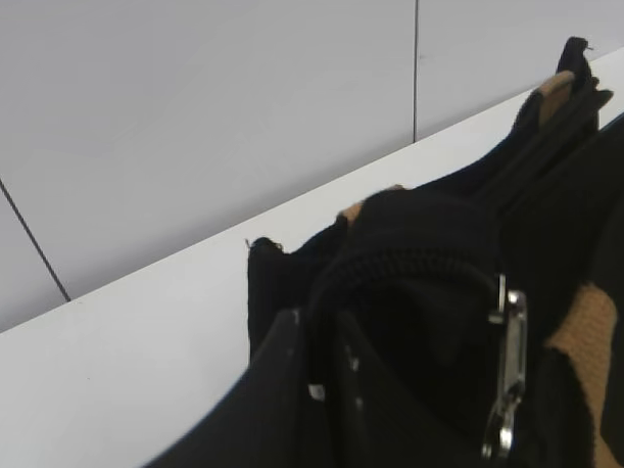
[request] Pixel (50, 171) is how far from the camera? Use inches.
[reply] 15
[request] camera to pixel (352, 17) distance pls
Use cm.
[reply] 44
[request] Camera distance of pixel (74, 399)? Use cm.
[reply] 35
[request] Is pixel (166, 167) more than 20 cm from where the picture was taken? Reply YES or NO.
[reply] YES
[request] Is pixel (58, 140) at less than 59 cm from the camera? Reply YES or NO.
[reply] YES
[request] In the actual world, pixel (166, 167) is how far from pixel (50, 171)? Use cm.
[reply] 9
